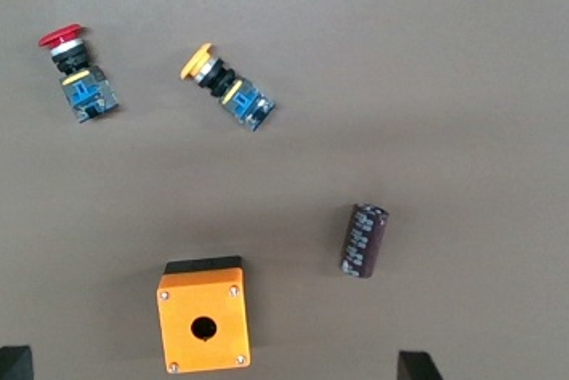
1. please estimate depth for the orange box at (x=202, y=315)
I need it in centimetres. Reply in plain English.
Looking through the camera, the orange box at (x=202, y=315) is about 51.7 cm away.
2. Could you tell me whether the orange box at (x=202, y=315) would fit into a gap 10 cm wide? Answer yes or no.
Yes
